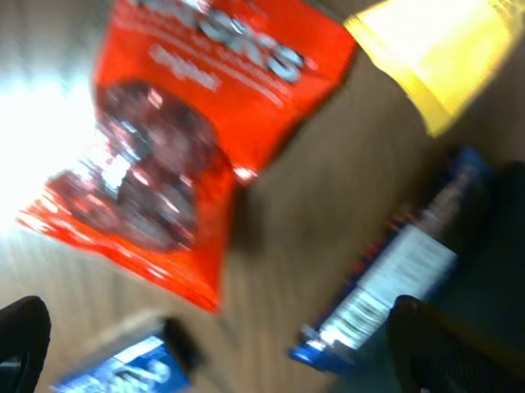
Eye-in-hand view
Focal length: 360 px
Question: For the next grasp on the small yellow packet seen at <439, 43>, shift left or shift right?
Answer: The answer is right.

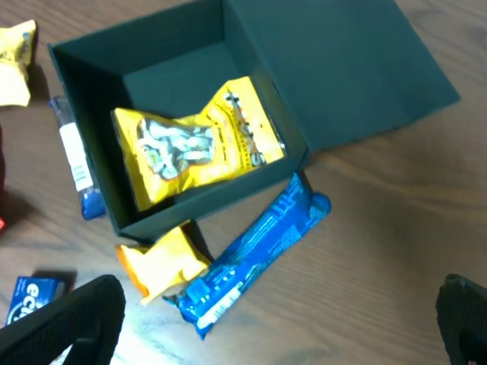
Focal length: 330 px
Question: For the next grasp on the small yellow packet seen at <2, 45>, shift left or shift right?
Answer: The answer is left.

